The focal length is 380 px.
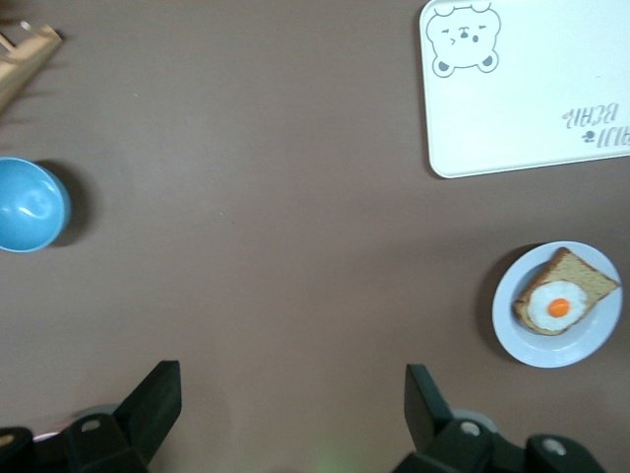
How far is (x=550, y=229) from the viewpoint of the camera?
64.0 cm

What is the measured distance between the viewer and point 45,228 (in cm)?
58.0

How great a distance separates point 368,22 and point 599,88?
0.38 metres

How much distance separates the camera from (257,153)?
592mm

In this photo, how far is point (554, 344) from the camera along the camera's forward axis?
652mm

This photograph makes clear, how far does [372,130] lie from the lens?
0.60 metres

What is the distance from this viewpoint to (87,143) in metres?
0.58

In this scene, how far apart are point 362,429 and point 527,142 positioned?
56.4cm

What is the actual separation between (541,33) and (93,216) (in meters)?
0.75

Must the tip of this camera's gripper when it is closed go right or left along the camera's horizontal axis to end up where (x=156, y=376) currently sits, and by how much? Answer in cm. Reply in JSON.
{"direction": "left", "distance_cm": 4.7}

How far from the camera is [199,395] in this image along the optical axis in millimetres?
655

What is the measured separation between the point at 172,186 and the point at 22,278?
0.29 metres

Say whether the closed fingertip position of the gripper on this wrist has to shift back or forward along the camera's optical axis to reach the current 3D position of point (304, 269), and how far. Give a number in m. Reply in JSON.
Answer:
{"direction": "forward", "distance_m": 0.463}

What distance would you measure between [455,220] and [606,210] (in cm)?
26.4

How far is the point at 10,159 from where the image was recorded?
0.53m

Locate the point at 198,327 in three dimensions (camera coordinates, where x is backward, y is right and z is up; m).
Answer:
(-0.634, -0.199, -0.145)

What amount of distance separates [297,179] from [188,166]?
0.17 metres

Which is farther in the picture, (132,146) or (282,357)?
(282,357)

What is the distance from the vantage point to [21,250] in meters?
0.56

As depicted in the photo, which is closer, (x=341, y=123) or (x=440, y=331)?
(x=341, y=123)

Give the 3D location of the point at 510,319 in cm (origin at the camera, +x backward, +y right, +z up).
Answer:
(-63.7, 32.3, -13.2)

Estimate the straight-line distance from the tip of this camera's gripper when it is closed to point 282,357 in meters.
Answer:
0.51

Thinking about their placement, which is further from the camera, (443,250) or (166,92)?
(443,250)

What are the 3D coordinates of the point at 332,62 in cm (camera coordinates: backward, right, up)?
(-57.6, 2.1, 27.0)

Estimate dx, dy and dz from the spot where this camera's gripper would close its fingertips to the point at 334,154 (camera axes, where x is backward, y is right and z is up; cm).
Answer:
(-43.5, 3.6, 19.8)
